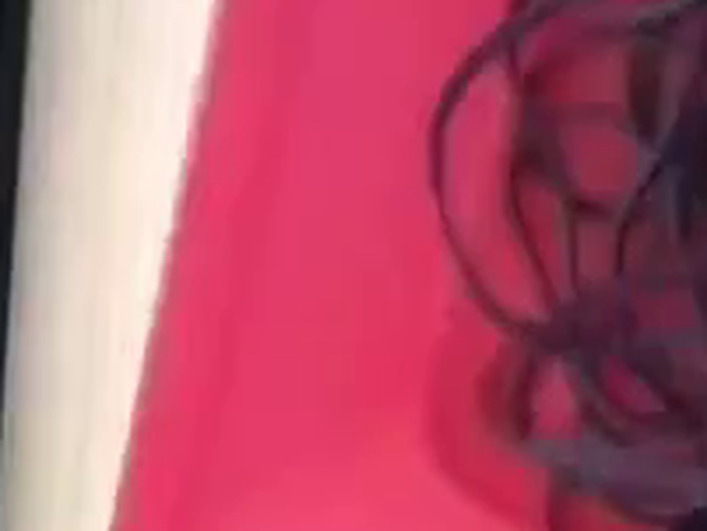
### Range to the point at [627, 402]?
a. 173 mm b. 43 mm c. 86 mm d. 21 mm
a.

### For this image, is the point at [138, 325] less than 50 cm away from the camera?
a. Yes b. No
a.

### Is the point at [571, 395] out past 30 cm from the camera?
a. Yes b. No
b.

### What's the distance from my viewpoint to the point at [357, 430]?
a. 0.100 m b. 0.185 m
b.

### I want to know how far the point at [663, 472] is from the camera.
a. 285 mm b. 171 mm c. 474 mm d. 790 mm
b.

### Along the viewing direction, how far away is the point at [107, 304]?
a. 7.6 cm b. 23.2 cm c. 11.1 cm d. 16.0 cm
b.

